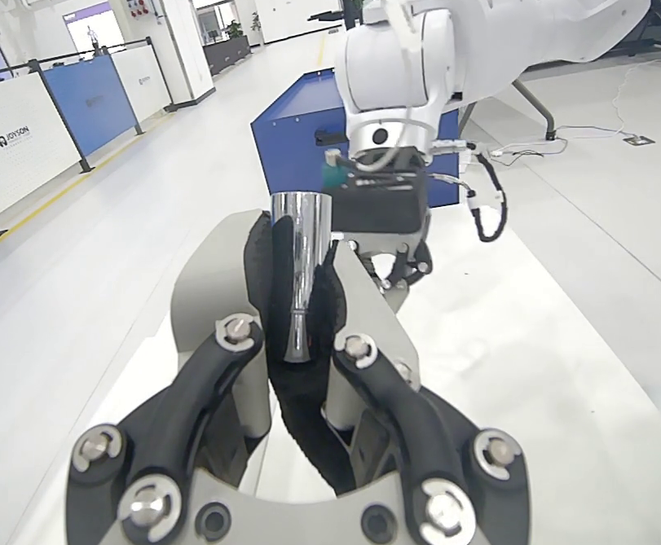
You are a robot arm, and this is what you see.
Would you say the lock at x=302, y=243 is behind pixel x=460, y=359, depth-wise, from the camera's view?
no

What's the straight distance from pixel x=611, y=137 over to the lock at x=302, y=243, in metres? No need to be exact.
Somewhere around 2.98 m.

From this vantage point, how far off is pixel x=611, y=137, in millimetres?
About 2406 mm from the camera.

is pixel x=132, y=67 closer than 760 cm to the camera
yes

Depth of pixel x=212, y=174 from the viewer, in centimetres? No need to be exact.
The depth is 311 cm.

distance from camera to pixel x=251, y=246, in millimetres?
I'd estimate 113 mm.

